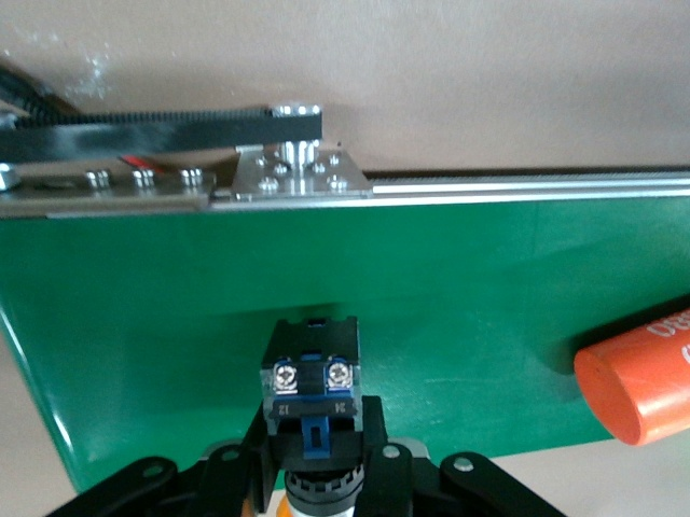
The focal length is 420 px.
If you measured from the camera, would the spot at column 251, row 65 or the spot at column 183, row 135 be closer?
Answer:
The spot at column 183, row 135, it seems.
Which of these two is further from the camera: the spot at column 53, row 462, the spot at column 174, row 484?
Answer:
The spot at column 53, row 462, it's more distant.
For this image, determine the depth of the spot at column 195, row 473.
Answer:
Close to 116 mm.
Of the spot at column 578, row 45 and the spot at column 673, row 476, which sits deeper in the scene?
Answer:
The spot at column 673, row 476 is further.
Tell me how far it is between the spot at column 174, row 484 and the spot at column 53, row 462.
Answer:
Approximately 221 mm.
